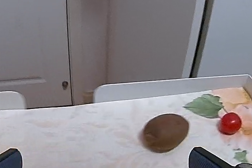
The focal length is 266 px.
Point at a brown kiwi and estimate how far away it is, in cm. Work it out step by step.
Pixel: (165, 132)
Endpoints: (147, 149), (180, 115)
Apparent span = sqrt((180 - 147)^2 + (149 - 115)^2) = 47 px
True span: about 6.3 cm
Distance from the camera = focal length * true span / apparent span = 266 * 6.3 / 47 = 35.7 cm
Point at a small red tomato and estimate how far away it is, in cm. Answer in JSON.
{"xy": [229, 123], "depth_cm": 35.6}
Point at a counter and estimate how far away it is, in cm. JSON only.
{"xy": [73, 164], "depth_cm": 32.1}
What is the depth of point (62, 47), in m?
1.318
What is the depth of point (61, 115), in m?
0.388
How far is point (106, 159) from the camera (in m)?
0.329
